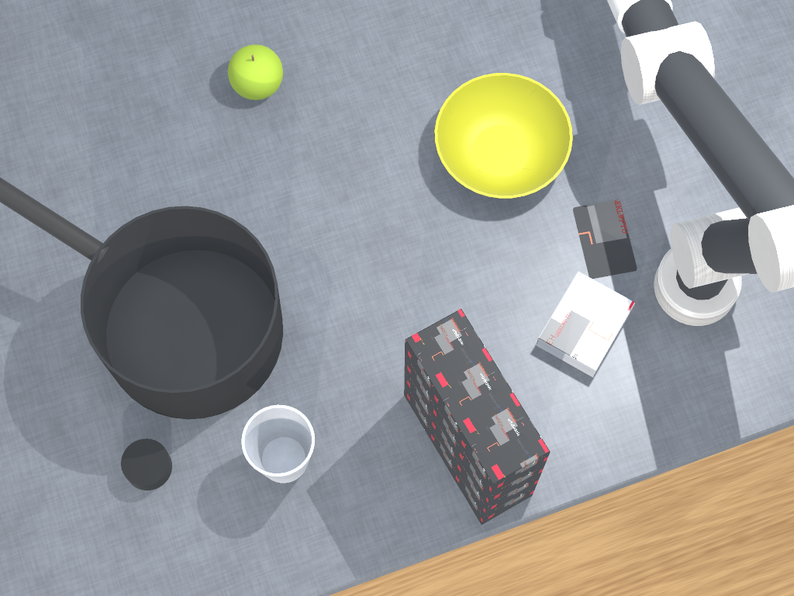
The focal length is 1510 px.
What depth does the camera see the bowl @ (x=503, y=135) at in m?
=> About 1.71 meters
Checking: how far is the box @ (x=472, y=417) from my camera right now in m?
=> About 1.40 meters
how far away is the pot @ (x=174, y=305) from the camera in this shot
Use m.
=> About 1.64 meters
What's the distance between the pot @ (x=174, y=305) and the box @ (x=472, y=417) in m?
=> About 0.41 meters
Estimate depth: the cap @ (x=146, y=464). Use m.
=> About 1.56 meters
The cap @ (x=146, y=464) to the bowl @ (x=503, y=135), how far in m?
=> About 0.54 meters
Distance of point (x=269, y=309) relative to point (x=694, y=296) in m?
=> About 0.46 meters
